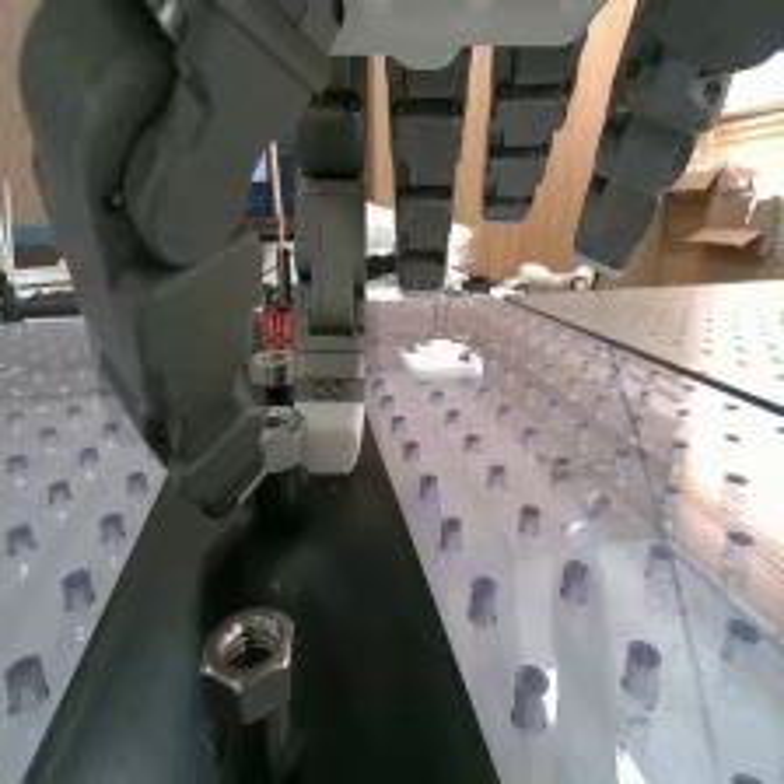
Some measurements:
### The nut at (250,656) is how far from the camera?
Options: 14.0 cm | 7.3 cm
7.3 cm

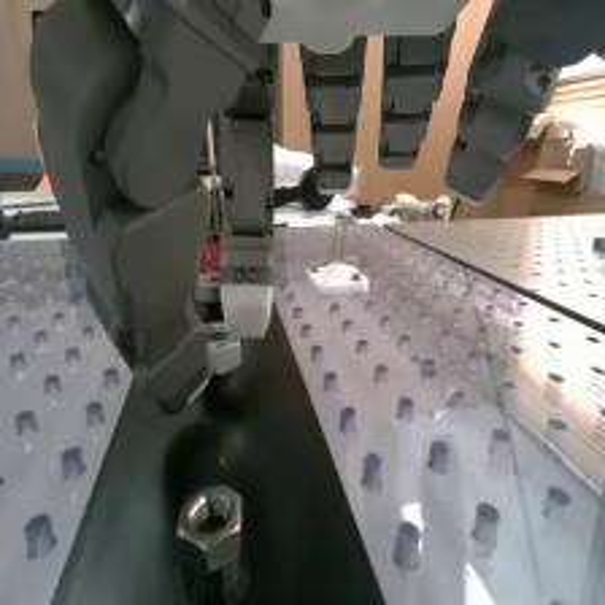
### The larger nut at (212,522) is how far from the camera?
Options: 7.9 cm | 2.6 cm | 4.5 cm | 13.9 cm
7.9 cm

